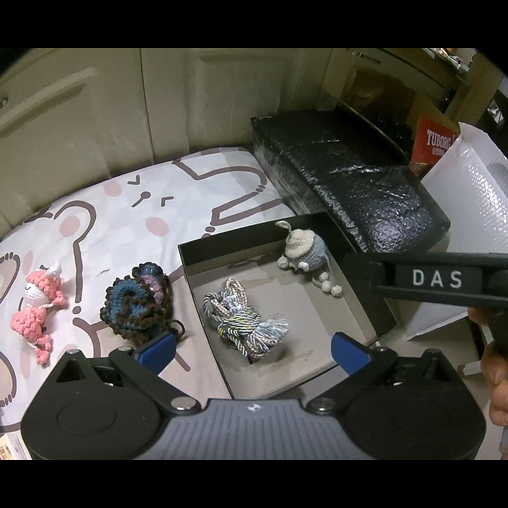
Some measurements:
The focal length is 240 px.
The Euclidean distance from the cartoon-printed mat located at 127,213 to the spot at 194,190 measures 10.2 centimeters.
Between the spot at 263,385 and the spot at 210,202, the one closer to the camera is the spot at 263,385.
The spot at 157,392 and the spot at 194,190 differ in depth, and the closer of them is the spot at 157,392.
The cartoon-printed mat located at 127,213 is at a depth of 28.9 centimeters.
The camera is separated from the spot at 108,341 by 22.0 centimeters.
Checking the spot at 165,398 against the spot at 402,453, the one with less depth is the spot at 402,453.
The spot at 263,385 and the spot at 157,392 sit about 18.8 centimeters from each other.
